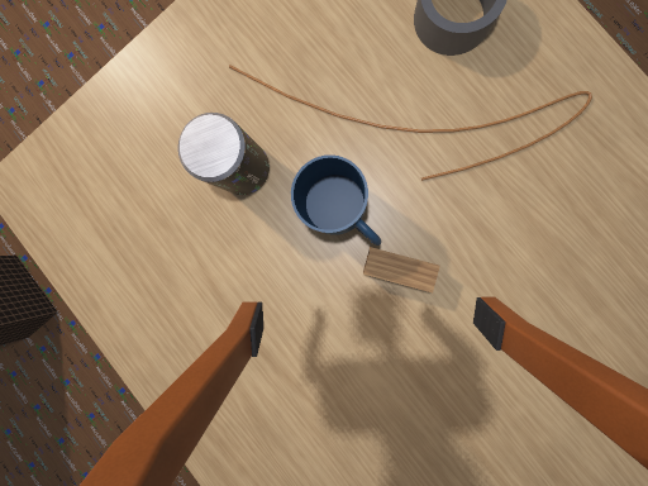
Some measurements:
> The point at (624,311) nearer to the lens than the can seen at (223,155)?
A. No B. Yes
A. No
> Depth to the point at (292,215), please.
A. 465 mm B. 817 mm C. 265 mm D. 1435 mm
A. 465 mm
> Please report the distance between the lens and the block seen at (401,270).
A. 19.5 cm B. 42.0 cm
B. 42.0 cm
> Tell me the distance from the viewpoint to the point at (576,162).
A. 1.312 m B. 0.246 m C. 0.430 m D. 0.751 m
C. 0.430 m
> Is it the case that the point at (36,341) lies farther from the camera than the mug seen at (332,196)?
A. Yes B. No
A. Yes
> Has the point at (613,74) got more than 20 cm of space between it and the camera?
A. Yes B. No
A. Yes
